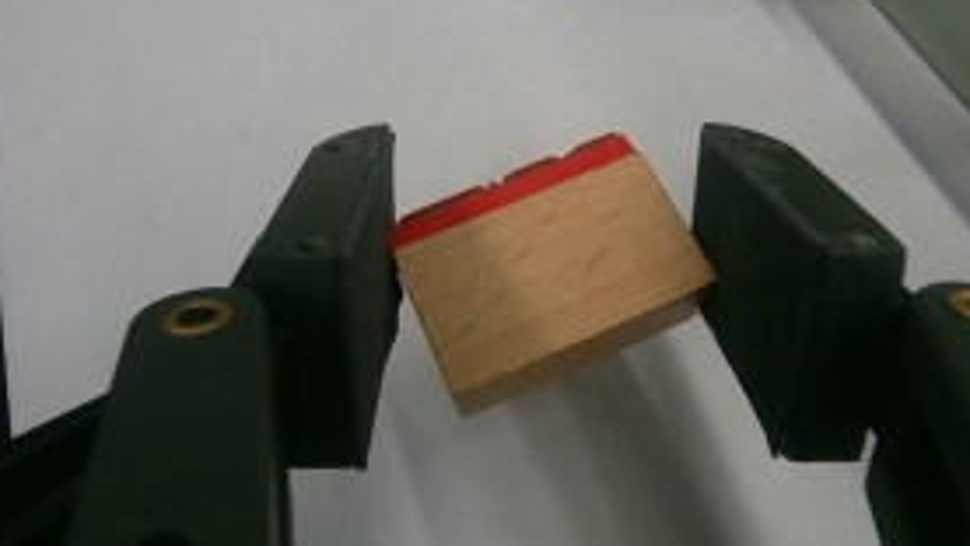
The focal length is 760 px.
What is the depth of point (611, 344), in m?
0.092
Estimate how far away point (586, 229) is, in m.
0.089
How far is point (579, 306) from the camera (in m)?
0.087
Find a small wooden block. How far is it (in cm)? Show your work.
Position in the image: (551, 264)
Endpoints: (424, 321), (677, 211)
Size in the image = √((677 − 424)² + (321 − 211)²) = 276 px
True size ≈ 3.3 cm
Distance = focal length × true size / size in the image = 760 × 3.3 / 276 = 9.1 cm
